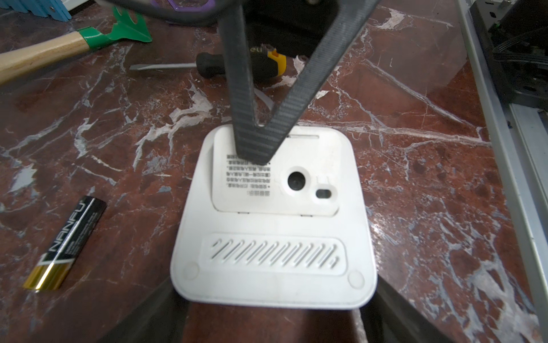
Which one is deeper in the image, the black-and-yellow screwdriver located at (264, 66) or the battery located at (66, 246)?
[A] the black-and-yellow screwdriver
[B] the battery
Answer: A
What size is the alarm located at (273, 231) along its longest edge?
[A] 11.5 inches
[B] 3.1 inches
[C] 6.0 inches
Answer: B
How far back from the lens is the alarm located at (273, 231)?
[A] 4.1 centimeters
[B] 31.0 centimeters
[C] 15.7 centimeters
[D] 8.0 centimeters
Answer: D
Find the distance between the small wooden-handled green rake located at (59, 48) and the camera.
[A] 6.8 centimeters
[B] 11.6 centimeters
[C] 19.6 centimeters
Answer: C
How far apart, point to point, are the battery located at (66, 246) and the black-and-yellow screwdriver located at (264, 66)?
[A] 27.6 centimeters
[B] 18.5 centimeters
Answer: B
